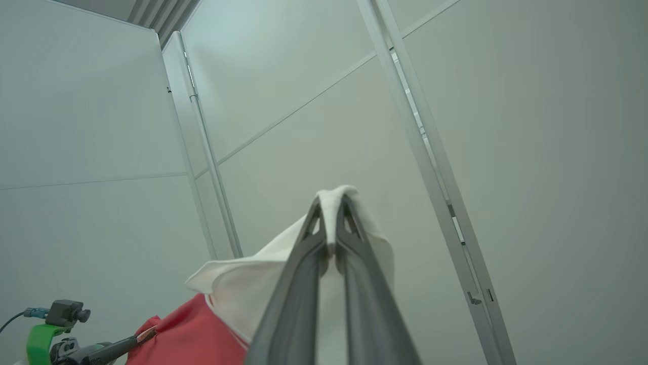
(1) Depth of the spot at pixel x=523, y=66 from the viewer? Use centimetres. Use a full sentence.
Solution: In this image, the depth of the spot at pixel x=523, y=66 is roughly 45.0 cm.
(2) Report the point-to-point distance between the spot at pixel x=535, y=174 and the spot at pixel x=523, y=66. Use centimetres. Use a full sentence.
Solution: The estimated distance from the spot at pixel x=523, y=66 to the spot at pixel x=535, y=174 is 20.2 cm.
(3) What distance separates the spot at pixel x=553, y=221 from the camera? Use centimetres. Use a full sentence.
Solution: The spot at pixel x=553, y=221 has a depth from the camera of 45.1 cm.
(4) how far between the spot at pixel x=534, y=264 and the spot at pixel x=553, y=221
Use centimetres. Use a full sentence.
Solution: From the spot at pixel x=534, y=264 to the spot at pixel x=553, y=221 it is 9.0 cm.
